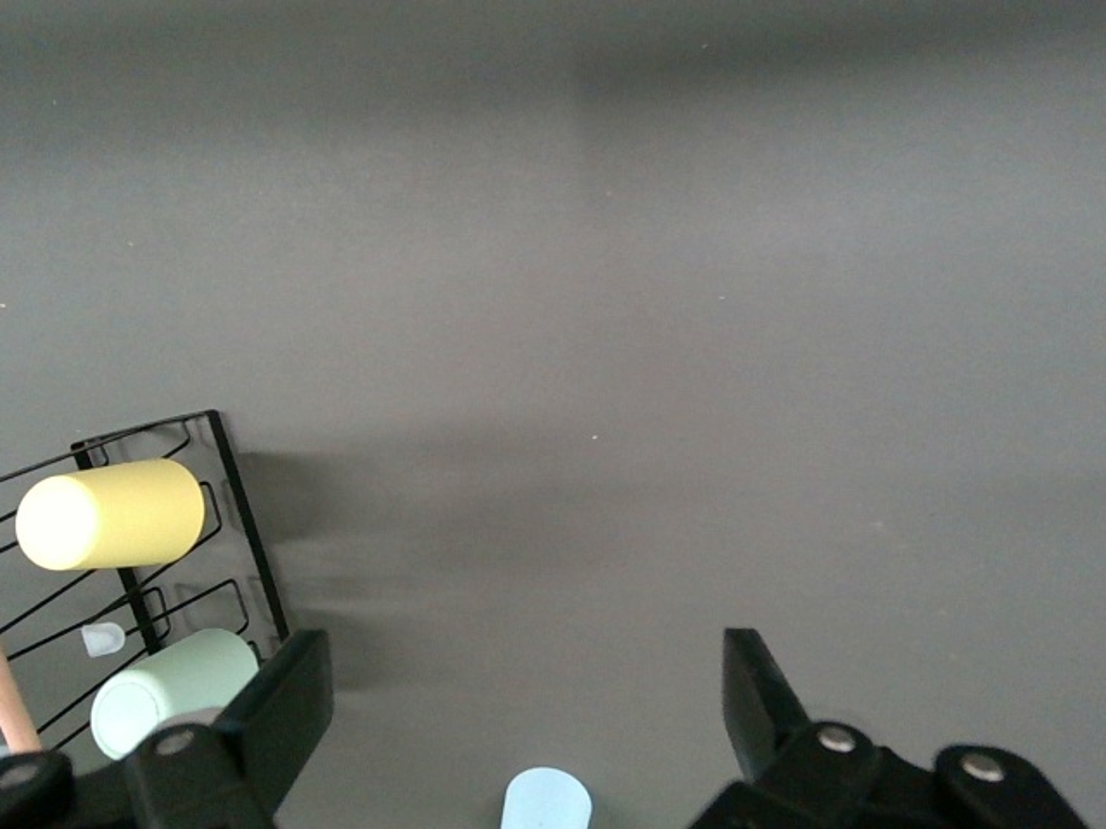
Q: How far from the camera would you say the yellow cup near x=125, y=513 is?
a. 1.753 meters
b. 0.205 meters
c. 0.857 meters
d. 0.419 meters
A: d.
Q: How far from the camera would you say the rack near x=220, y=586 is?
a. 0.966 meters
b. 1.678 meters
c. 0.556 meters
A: c.
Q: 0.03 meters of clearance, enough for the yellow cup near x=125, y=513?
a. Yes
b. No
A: b.
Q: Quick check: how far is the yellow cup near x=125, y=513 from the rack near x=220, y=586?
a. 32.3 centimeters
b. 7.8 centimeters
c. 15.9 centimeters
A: c.
